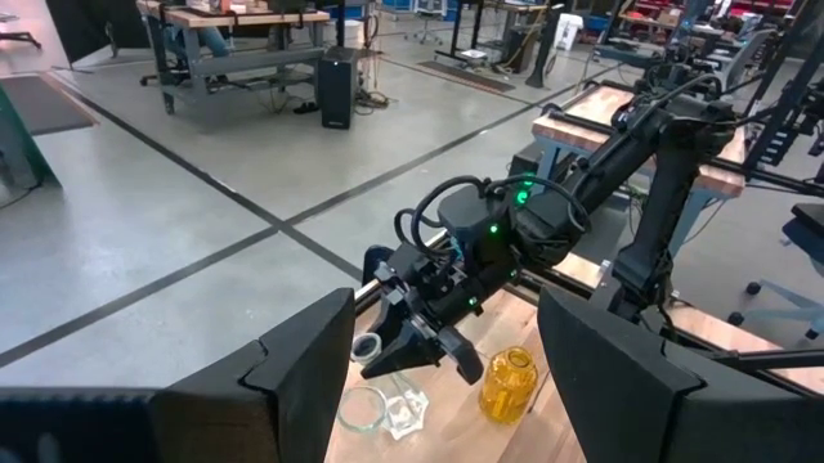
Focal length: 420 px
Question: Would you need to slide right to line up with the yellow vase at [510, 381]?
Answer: Yes

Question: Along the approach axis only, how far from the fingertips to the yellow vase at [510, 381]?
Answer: Roughly 31.0 centimetres ahead of the tips.

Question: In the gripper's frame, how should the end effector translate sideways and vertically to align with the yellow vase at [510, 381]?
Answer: The gripper should go 10.3 centimetres right and 27.8 centimetres down.

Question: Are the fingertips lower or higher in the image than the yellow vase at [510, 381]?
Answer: The fingertips are higher in the image.

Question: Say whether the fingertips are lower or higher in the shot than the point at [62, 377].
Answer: In the shot, the fingertips appear higher than the point at [62, 377].

